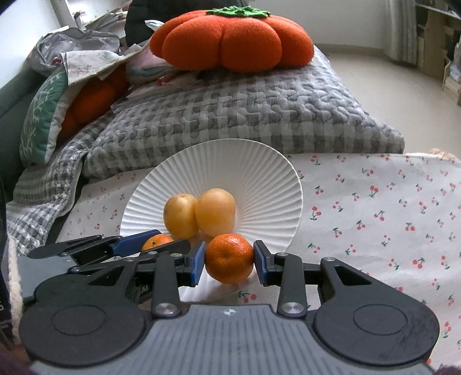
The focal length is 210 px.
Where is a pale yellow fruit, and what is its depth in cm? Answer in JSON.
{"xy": [215, 208], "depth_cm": 20.9}
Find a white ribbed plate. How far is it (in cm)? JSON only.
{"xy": [263, 183], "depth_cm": 24.4}
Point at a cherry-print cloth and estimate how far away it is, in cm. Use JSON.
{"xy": [385, 214], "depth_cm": 20.5}
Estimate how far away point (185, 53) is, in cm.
32.2
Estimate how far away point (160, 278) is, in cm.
7.5
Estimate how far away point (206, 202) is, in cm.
21.4
